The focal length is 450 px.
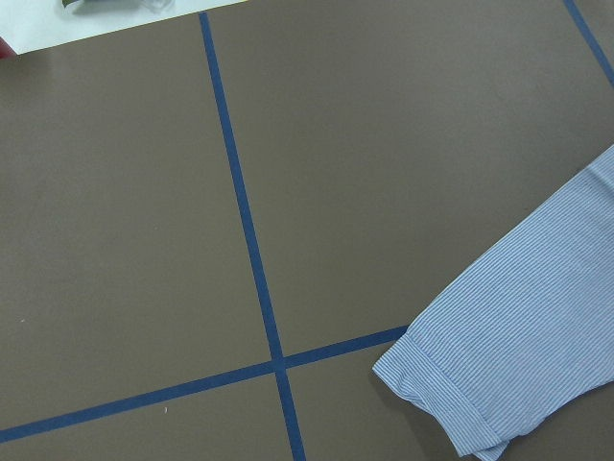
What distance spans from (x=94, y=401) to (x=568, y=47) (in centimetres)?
58.3

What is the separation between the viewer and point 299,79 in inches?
18.83

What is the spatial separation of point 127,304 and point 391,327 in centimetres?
24.0

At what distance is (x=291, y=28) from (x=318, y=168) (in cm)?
17.7

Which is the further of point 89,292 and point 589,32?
point 589,32

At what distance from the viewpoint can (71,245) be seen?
16.92 inches

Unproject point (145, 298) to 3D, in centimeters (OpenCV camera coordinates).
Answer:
(-14.9, 6.0, 41.0)

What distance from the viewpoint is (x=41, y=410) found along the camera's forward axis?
382 millimetres

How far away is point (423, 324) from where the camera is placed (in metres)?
0.39

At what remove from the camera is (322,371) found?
38.2 centimetres

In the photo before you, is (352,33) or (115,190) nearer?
(115,190)

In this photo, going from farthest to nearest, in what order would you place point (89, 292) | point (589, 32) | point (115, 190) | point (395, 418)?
point (589, 32)
point (115, 190)
point (89, 292)
point (395, 418)

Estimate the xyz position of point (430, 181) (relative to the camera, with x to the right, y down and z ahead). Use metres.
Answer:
(0.119, -0.051, 0.434)

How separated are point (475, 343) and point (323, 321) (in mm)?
129

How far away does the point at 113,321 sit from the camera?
404 millimetres

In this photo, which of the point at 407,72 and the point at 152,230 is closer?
the point at 152,230

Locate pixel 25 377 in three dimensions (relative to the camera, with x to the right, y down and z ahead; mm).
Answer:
(-249, 128, 392)

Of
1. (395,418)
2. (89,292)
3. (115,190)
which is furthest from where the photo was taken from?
(115,190)

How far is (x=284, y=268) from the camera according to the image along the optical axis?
1.355ft

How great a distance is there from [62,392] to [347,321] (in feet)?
0.84

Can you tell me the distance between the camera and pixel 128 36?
50.8cm

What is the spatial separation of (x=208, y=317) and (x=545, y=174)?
346 millimetres

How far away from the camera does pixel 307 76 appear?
0.48 metres
